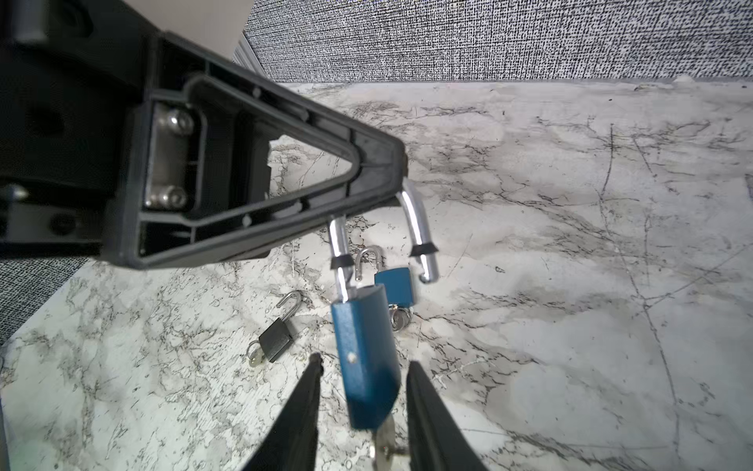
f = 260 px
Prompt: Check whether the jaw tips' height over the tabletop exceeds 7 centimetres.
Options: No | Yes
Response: Yes

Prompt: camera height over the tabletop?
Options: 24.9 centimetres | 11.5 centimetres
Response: 24.9 centimetres

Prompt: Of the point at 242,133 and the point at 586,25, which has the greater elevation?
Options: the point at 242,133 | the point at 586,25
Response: the point at 242,133

